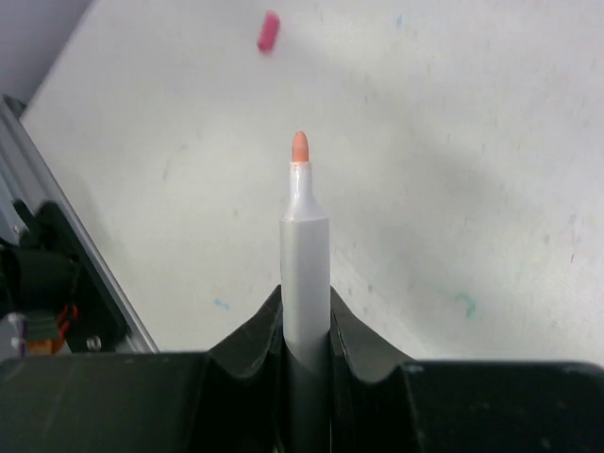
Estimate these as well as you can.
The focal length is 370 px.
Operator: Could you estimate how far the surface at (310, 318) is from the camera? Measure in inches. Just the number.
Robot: 3.7
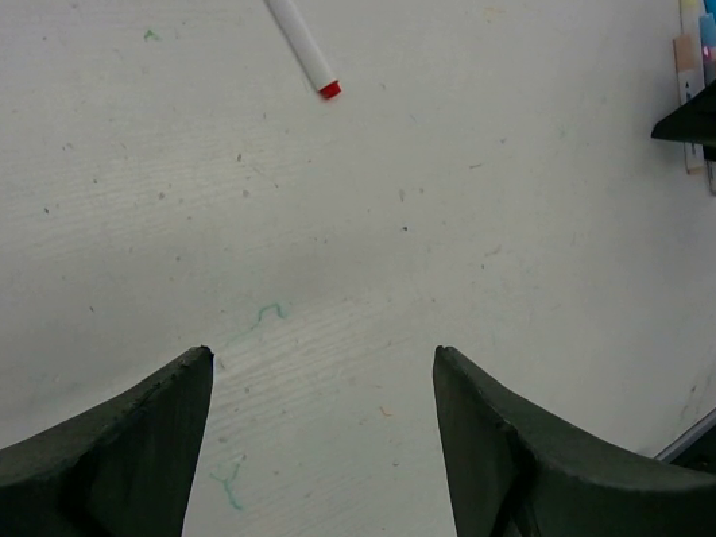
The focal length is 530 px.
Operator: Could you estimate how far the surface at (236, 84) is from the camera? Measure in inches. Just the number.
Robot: 10.6
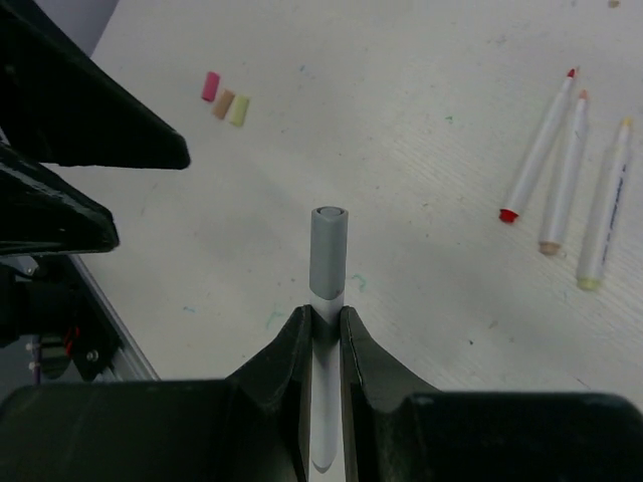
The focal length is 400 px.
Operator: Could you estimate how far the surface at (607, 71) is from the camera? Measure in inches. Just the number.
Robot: 10.2
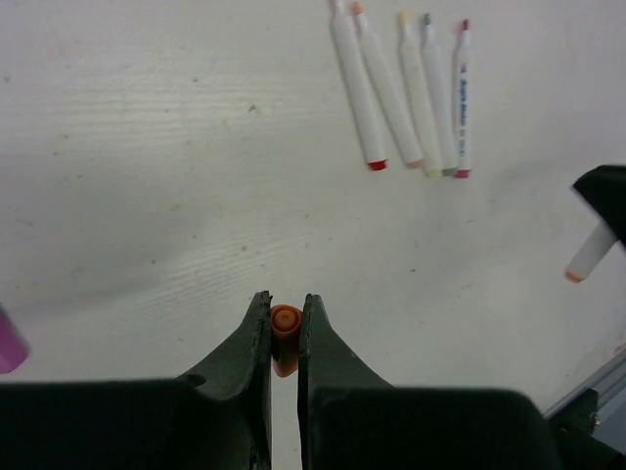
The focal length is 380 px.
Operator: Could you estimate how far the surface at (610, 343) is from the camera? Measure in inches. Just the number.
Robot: 21.1
